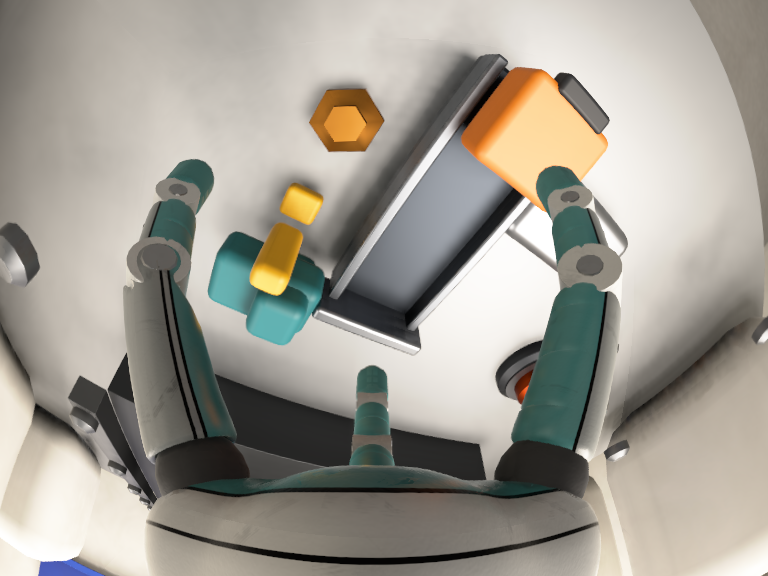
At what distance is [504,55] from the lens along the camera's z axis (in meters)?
0.227

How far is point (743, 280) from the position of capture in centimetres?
42.2

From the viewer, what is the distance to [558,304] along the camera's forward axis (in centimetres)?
6.8

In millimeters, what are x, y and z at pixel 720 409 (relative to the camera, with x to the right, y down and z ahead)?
(815, 294, 415)

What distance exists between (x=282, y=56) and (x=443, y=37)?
146 millimetres

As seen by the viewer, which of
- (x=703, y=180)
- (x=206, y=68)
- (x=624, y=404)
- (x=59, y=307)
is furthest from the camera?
(x=624, y=404)

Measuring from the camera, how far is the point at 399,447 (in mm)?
626

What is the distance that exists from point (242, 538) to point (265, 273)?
21.3cm

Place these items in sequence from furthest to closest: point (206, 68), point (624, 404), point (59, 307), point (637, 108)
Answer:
point (624, 404) > point (59, 307) > point (637, 108) > point (206, 68)

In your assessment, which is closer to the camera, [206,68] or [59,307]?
[206,68]

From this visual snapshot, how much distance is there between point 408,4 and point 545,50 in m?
0.137

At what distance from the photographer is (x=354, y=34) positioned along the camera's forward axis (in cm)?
21.6

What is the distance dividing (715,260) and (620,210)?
0.354 metres

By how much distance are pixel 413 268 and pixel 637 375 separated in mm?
719

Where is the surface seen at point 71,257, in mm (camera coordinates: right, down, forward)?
(-510, -50, 339)

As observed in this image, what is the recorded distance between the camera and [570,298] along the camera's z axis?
0.064 meters

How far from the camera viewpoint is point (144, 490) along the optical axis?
0.775 meters

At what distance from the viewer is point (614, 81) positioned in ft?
0.746

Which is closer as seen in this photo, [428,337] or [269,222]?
[269,222]

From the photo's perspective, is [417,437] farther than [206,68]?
Yes

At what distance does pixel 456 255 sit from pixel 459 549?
0.318 m

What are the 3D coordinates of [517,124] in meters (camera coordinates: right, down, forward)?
(0.085, -0.104, 0.172)

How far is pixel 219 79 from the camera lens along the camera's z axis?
0.230 meters
